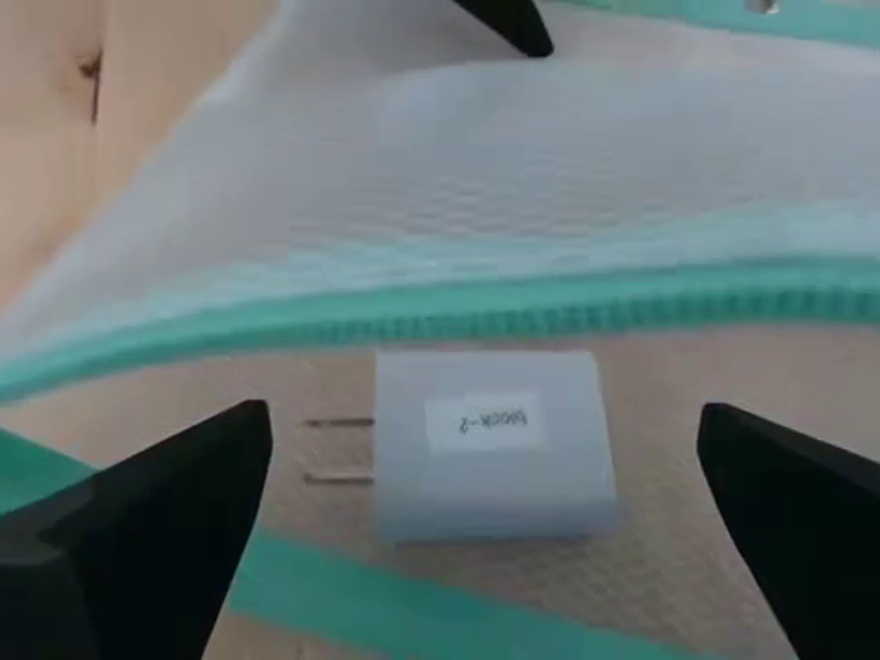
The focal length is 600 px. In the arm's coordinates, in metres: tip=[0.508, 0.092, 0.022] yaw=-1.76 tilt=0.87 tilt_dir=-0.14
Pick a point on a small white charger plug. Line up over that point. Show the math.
Small white charger plug: at (488, 446)
Going straight down, the gripper lands at: (489, 472)
Gap right in the image ~ 0.000 m
Gap up in the image ~ 0.006 m
Image right, in the arm's axes = (cos(yaw), sin(yaw)) = (cos(-1.76), sin(-1.76)) = (-0.188, -0.982)
Image up, in the arm's axes = (-sin(yaw), cos(yaw)) = (0.982, -0.188)
Move = gap right * image right + gap up * image up = 0.000 * (-0.188, -0.982) + 0.006 * (0.982, -0.188) = (0.006, -0.001) m
New position = tip + move = (0.508, 0.092) + (0.006, -0.001) = (0.514, 0.091) m
Distance to move = sqrt(0.006**2 + (-0.001)**2) = 0.006 m
Lined up before the move (within 0.02 m)? 0.006 < 0.02, so yes
